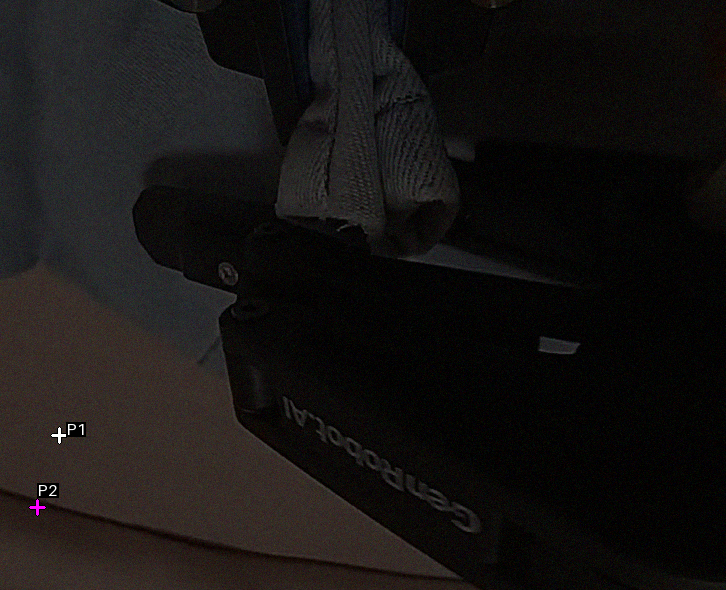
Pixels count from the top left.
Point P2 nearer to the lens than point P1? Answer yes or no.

no

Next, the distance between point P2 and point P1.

7.0 inches

